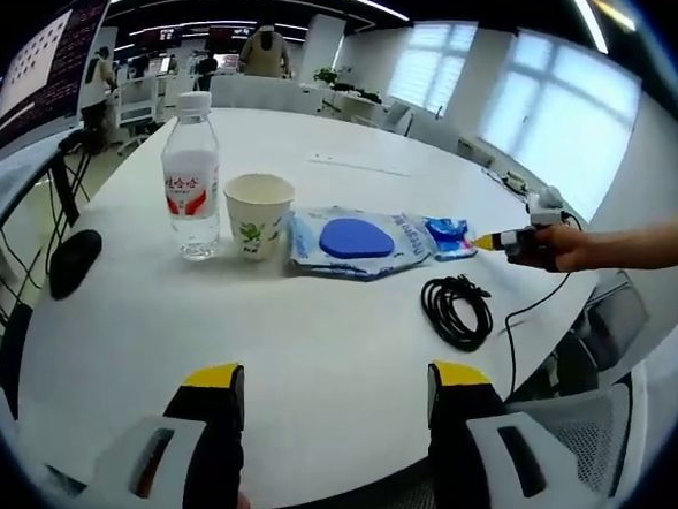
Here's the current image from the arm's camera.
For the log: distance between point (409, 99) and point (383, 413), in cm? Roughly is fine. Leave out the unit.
428
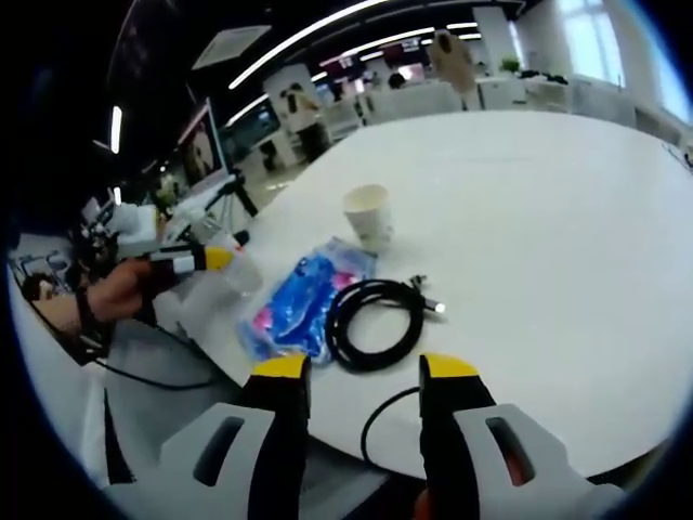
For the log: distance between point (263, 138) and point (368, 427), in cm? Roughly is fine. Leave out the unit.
471
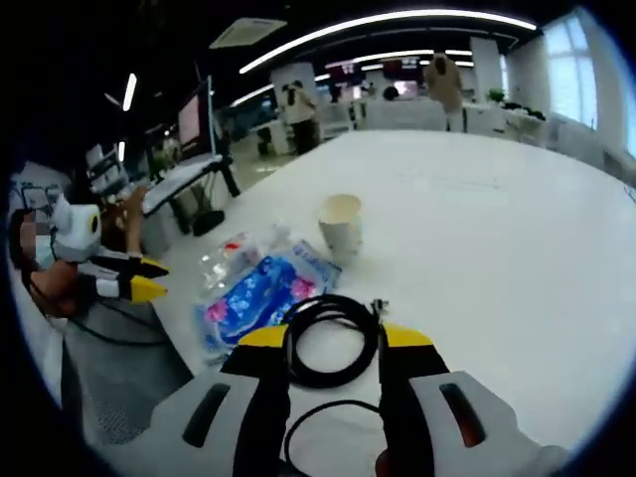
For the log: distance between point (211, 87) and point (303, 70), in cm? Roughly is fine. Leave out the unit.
389
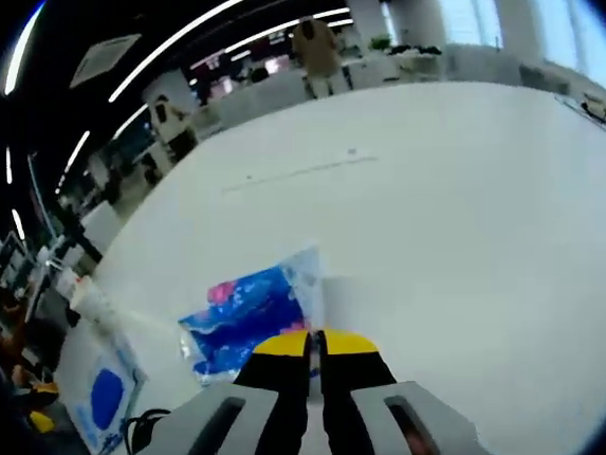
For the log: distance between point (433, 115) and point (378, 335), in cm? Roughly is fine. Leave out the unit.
46
